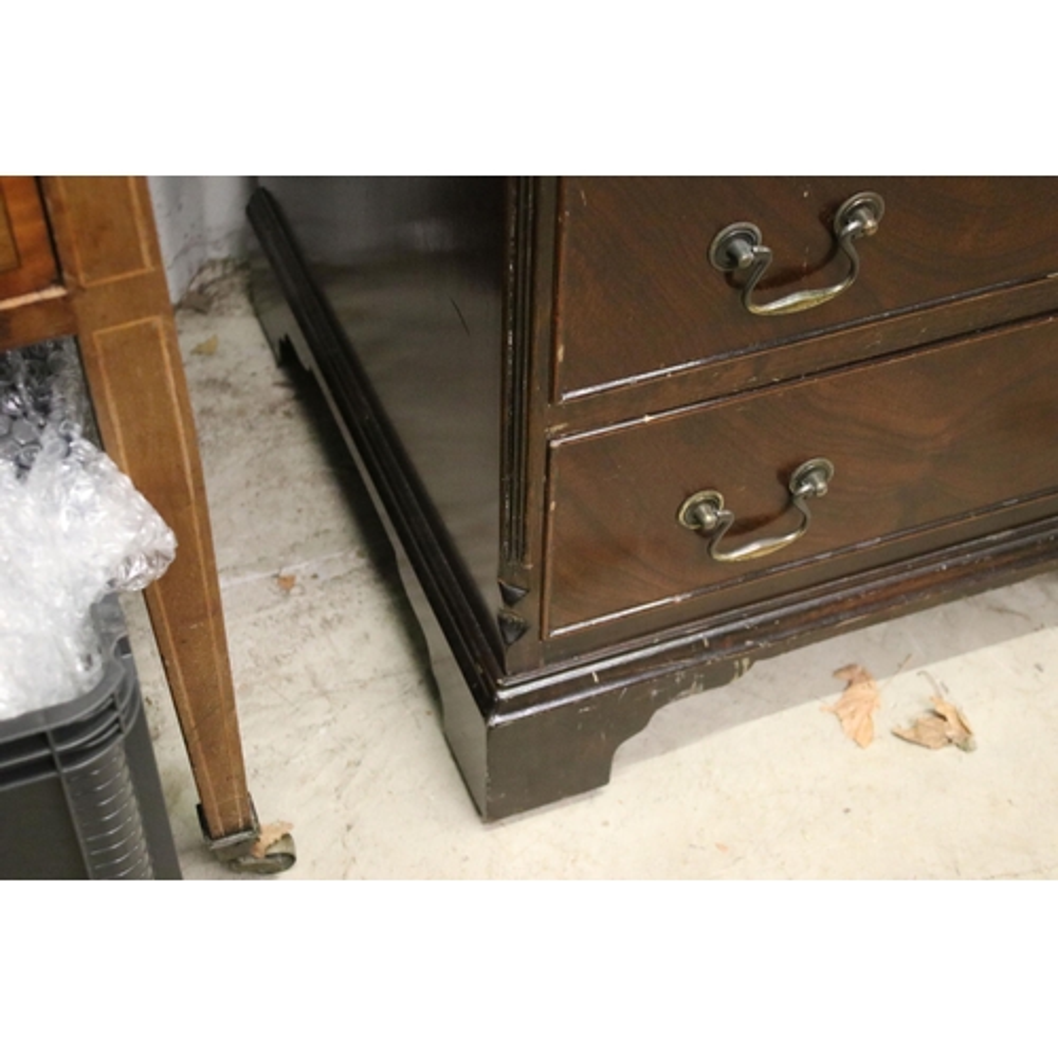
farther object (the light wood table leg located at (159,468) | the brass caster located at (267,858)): The brass caster.
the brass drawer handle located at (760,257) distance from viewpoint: 1.232 meters.
